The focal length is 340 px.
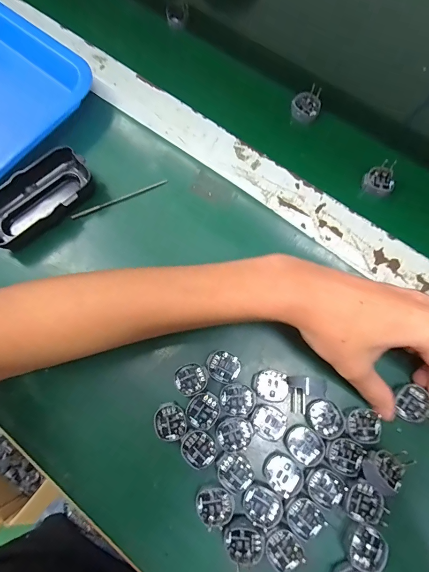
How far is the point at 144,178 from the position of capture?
33.2cm

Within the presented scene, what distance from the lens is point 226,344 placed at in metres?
0.29

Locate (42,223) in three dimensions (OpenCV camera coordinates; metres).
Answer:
(-0.157, -0.057, 0.305)

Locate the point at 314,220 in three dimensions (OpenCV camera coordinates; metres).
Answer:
(0.093, -0.062, 0.321)

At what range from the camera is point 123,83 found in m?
0.37

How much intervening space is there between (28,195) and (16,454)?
2.465 ft

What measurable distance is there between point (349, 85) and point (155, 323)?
1019mm

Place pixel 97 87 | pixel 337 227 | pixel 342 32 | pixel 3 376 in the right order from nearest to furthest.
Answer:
pixel 3 376 → pixel 337 227 → pixel 97 87 → pixel 342 32

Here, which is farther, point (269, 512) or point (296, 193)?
point (296, 193)

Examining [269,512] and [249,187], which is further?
[249,187]

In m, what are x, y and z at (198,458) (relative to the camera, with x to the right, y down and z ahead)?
(-0.013, 0.132, 0.261)

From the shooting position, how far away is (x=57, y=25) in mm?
385

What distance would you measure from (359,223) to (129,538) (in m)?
0.34

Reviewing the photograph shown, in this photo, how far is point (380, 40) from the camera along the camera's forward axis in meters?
0.88

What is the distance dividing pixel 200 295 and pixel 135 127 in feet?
0.72

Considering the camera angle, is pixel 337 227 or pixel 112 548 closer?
pixel 337 227

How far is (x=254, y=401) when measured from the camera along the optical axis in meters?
0.27

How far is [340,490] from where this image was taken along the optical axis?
25.6cm

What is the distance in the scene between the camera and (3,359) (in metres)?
0.22

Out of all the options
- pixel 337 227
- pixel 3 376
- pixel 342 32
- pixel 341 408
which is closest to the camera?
pixel 3 376

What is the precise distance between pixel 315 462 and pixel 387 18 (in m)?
1.04

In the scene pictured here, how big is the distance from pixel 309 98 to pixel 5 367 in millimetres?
376

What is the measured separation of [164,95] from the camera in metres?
0.36
